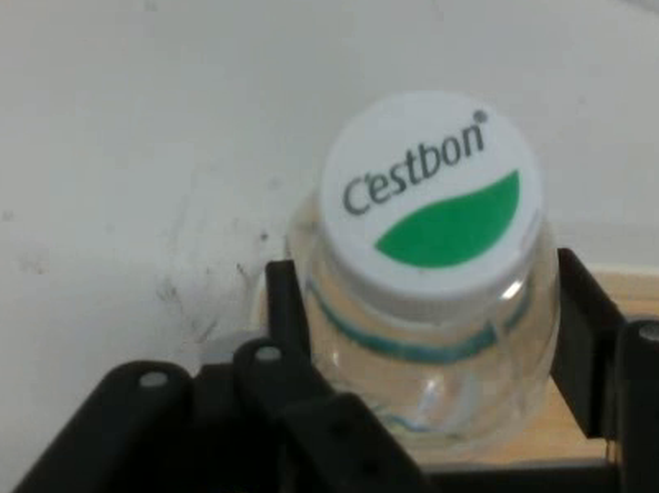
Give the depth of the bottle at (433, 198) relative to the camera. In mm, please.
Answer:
156 millimetres.
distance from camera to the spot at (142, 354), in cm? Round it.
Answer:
38 centimetres.
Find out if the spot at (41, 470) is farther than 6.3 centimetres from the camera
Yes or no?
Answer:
Yes.
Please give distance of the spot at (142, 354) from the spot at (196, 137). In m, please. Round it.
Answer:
0.09 metres.
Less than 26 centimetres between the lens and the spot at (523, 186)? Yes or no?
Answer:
Yes.
